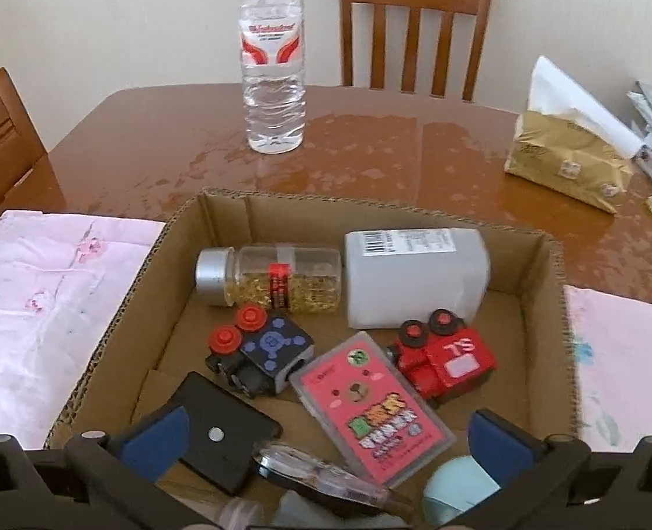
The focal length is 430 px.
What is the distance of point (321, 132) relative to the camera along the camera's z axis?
477 millimetres

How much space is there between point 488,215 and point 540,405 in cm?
20.8

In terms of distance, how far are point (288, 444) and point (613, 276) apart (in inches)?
12.38

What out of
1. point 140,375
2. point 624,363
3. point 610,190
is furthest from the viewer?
point 610,190

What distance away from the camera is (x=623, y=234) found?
37.0cm

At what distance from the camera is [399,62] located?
3.473 feet

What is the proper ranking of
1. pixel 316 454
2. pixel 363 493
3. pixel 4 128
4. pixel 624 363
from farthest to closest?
pixel 4 128
pixel 624 363
pixel 316 454
pixel 363 493

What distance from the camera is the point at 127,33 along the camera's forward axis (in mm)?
1160

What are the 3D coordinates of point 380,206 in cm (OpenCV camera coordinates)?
(3.5, -3.8, 28.0)

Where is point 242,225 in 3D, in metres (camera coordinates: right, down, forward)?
(-0.061, -0.029, 0.312)

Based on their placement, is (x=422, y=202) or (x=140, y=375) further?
(x=422, y=202)

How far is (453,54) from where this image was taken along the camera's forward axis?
1.008 metres

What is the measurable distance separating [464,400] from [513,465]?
160 mm

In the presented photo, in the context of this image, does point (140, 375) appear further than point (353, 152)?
No

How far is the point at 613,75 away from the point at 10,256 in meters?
1.388

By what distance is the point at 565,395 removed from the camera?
0.190 meters

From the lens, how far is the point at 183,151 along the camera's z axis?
0.465m

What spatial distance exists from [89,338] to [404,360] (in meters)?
0.233

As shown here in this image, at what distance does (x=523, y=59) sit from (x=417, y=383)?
1121mm

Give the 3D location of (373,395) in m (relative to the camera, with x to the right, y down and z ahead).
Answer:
(0.025, 0.069, 0.223)

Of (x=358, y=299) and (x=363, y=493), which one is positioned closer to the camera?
(x=363, y=493)

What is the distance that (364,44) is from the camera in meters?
1.044

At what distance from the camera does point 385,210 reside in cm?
28.1
